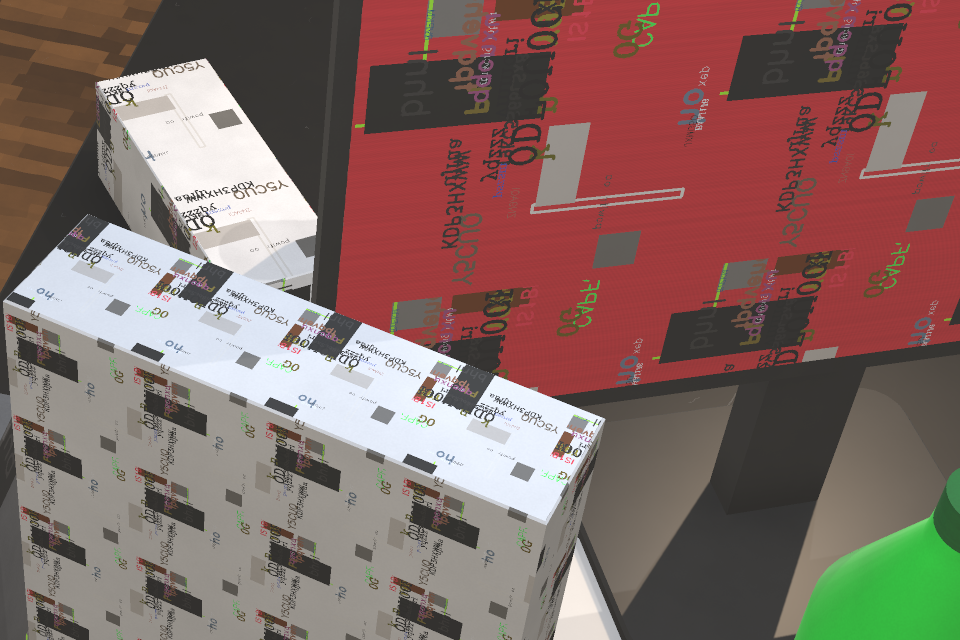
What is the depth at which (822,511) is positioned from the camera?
103.9cm

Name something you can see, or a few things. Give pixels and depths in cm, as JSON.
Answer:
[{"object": "box", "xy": [202, 176], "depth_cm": 108.4}]

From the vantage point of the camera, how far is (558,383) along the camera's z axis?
89.5cm

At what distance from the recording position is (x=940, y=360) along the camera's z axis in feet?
3.790

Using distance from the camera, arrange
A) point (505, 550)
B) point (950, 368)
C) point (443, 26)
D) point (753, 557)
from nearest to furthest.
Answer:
point (505, 550), point (443, 26), point (753, 557), point (950, 368)

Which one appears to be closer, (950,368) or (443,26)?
(443,26)

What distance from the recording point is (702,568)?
99.9cm

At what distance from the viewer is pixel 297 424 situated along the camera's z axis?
2.037 feet

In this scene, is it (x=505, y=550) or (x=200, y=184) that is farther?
(x=200, y=184)

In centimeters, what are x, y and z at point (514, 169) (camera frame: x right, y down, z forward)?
(1.4, -6.3, 79.0)

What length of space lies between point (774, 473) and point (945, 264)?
0.531ft

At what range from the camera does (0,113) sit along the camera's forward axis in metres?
2.640

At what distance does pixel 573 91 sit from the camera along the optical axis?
769 mm

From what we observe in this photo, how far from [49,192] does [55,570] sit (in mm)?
1863

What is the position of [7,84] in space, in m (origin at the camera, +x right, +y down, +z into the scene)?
(-0.673, -0.336, 2.688)

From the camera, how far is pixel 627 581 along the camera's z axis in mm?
987

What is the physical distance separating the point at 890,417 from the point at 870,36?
0.358 m

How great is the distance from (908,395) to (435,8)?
51.9 centimetres
